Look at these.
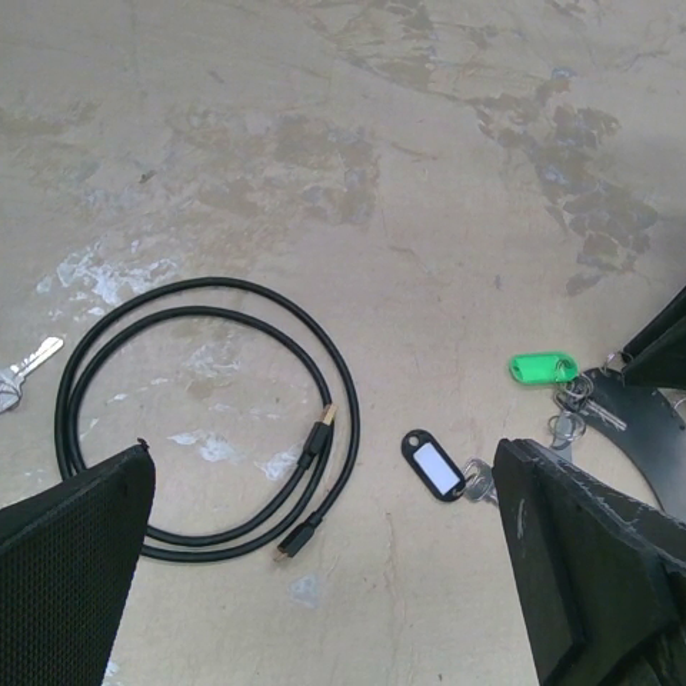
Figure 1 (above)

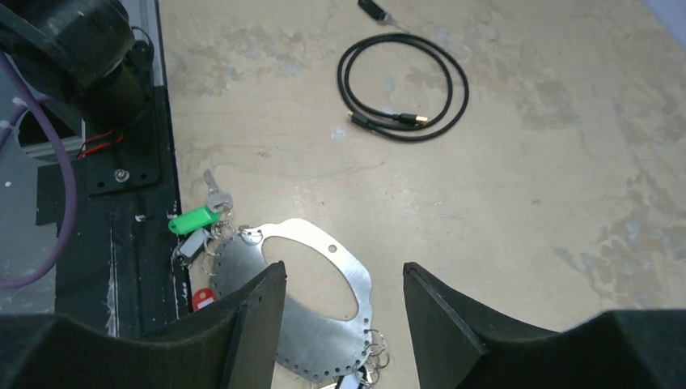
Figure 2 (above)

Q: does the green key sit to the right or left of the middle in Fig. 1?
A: Right.
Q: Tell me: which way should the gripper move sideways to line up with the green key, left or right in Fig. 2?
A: Left.
